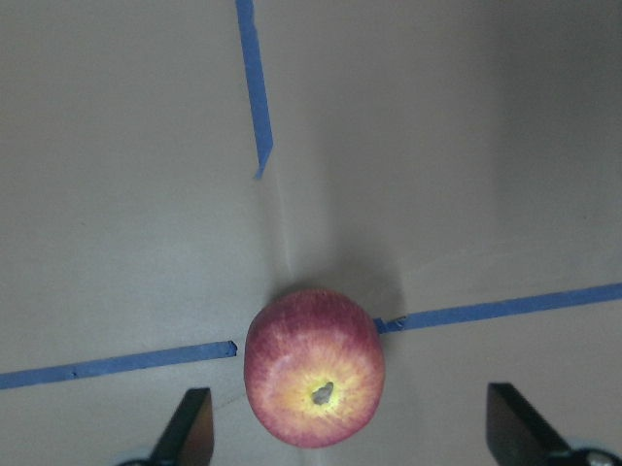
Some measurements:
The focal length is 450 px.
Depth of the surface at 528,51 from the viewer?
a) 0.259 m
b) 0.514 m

a

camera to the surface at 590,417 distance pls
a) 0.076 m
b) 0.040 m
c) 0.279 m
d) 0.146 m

c

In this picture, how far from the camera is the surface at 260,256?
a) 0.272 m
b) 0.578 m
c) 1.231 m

a

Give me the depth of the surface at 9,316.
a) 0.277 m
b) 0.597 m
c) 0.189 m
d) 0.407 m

a

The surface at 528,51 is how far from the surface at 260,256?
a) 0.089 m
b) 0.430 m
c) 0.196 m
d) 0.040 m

c

